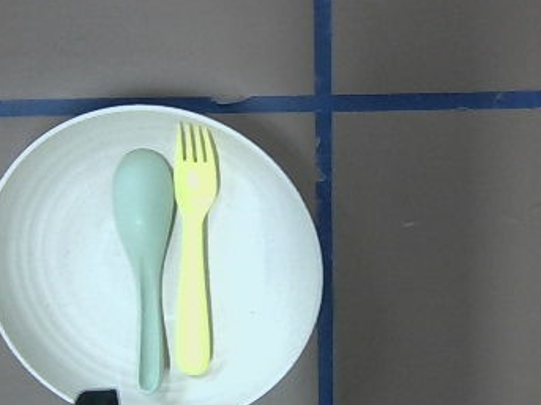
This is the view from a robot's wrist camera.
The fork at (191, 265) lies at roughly 44.1 centimeters from the camera.
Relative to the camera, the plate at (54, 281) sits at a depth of 46.0 centimeters.
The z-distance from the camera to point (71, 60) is 42.6 centimeters.
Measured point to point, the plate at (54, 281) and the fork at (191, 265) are 9.0 centimeters apart.
